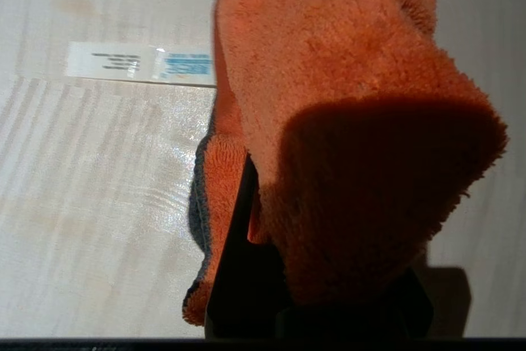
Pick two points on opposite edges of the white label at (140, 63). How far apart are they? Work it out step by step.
Real size: about 2.1 cm
Edges: (139, 82), (142, 45)
Apparent size = sqrt((142 - 139)^2 + (82 - 45)^2) = 37 px
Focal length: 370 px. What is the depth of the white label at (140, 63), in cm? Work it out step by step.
Depth = focal length * real size / apparent size = 370 * 2.1 / 37 = 21.0 cm
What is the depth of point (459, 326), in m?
0.185
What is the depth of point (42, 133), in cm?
20.1
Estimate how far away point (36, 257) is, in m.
0.190
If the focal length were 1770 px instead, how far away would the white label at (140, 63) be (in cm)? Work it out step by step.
Depth = focal length * real size / apparent size = 1770 * 2.1 / 37 = 100.5 cm
